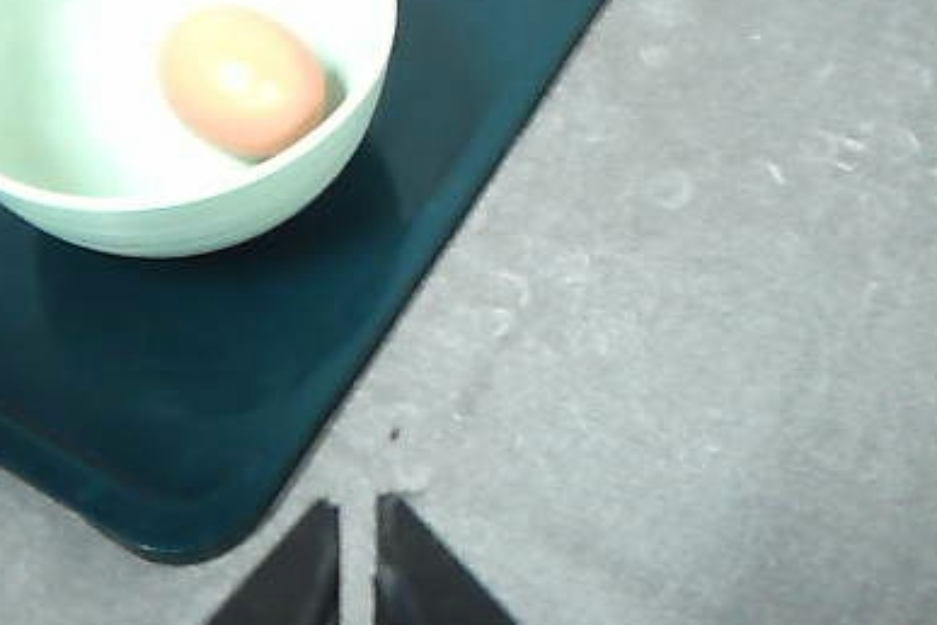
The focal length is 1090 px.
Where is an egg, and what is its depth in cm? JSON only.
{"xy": [245, 83], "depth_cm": 31.4}
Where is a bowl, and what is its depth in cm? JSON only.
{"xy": [81, 56], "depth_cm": 35.0}
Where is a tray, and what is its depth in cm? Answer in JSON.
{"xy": [483, 10], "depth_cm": 38.0}
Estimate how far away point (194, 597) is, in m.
0.277
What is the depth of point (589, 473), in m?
0.288
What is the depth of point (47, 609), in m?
0.279
